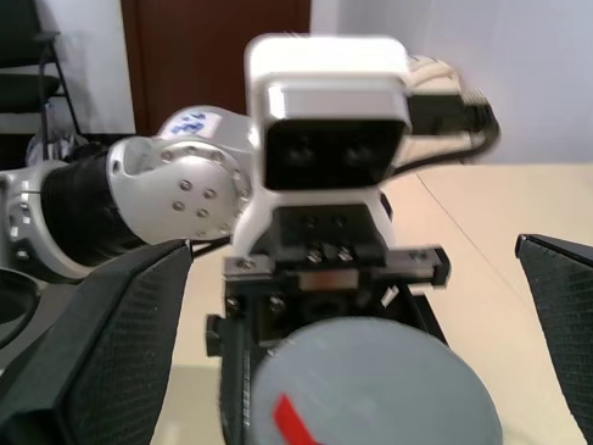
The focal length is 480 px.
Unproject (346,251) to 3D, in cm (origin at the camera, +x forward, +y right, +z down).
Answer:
(15.3, 1.6, 0.9)

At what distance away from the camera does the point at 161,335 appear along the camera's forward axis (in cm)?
8.6

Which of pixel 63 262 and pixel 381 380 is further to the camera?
pixel 63 262

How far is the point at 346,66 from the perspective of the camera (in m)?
0.127

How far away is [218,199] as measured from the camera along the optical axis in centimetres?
22.5

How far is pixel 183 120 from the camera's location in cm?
23.4

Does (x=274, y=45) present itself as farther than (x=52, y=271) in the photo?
No

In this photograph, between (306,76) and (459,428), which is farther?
(306,76)

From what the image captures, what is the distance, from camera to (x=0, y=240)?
240 mm

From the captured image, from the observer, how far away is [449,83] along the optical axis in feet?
3.990

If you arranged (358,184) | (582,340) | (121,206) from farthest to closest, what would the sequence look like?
(121,206) > (358,184) > (582,340)

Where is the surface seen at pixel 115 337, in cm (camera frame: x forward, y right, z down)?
(6.9, -2.5, 1.6)

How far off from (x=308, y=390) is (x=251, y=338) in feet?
0.181

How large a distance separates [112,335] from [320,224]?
101 millimetres

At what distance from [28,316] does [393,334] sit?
9.21 inches

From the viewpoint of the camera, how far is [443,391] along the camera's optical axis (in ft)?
0.320

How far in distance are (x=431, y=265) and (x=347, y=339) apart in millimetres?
64

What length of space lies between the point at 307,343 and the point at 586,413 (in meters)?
0.053

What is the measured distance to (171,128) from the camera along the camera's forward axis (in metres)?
0.232

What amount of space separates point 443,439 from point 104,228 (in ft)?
0.628

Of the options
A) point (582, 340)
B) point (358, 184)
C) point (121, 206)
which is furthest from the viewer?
point (121, 206)

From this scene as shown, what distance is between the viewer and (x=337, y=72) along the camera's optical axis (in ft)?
0.418

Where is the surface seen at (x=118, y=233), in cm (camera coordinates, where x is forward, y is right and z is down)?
(23.5, -8.5, 0.5)
